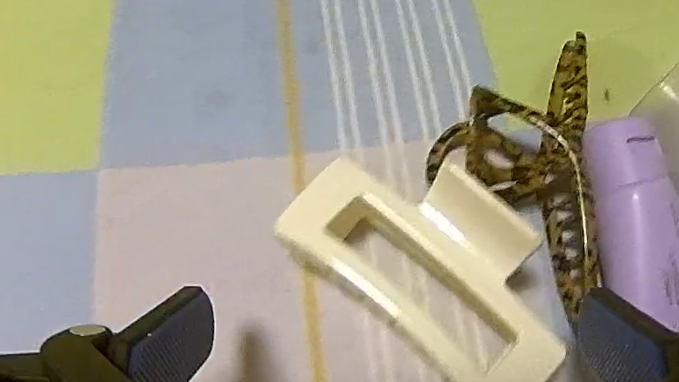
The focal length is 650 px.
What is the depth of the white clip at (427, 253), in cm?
18.2
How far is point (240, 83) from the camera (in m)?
0.215
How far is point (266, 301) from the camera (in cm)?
18.3
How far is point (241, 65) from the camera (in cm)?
21.9
